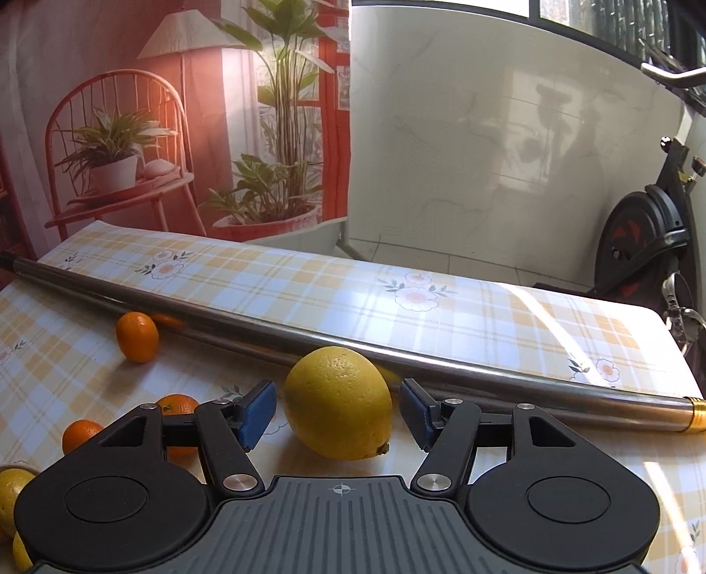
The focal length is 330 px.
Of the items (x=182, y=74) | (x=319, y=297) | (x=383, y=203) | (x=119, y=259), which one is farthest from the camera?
(x=383, y=203)

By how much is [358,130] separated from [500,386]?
115.1cm

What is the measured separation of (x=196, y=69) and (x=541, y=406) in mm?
951

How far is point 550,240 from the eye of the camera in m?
1.118

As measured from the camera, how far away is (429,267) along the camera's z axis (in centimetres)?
124.1

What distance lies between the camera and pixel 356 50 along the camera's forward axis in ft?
2.969

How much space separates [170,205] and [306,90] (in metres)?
0.509

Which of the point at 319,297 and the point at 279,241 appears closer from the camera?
the point at 319,297

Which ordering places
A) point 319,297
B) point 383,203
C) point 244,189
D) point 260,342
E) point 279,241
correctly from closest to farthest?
point 260,342 < point 319,297 < point 244,189 < point 279,241 < point 383,203

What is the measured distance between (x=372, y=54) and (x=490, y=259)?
0.933 m

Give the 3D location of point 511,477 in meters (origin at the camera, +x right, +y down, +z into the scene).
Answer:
(0.035, 0.034, 0.054)

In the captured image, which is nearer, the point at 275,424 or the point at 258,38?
the point at 275,424

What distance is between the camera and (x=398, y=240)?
52.22 inches

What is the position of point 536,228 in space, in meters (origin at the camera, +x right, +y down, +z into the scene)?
(0.790, -0.319, 1.114)

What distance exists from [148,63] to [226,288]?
2.420 ft

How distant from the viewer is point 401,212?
1.250 m

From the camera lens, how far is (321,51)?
74.2 centimetres

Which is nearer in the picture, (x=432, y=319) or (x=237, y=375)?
(x=237, y=375)

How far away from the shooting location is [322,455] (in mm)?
160

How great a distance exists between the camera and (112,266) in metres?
0.347

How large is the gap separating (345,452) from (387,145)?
117.6cm

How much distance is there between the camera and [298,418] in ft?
0.518

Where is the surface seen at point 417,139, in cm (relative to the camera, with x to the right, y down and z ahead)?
(28.7, -61.5, 105.9)
